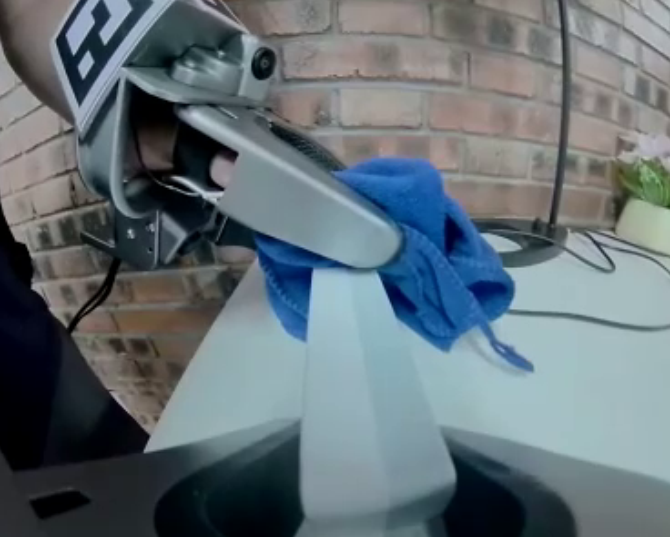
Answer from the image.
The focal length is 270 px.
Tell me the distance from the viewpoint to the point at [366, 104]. Approx. 32.3 cm.
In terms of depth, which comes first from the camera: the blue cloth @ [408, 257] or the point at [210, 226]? The blue cloth @ [408, 257].
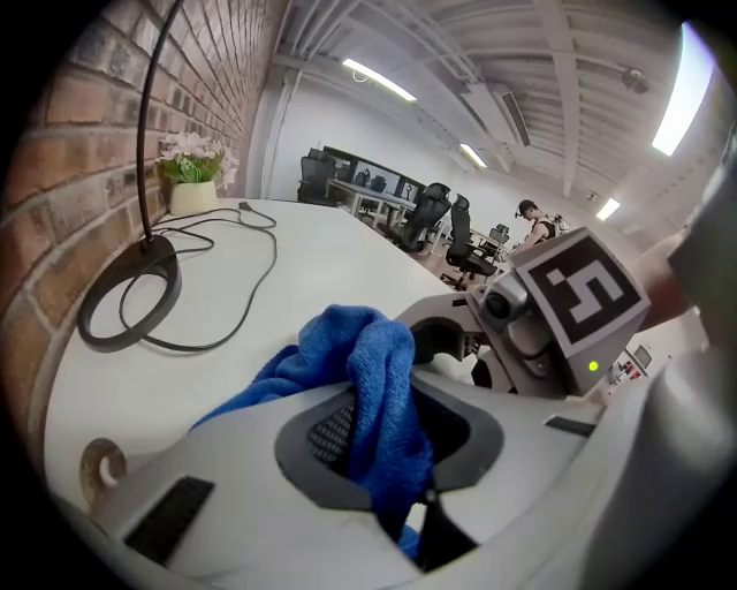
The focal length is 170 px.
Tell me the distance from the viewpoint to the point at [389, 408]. Approx. 7.4 cm.
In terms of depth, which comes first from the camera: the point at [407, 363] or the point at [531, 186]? The point at [407, 363].
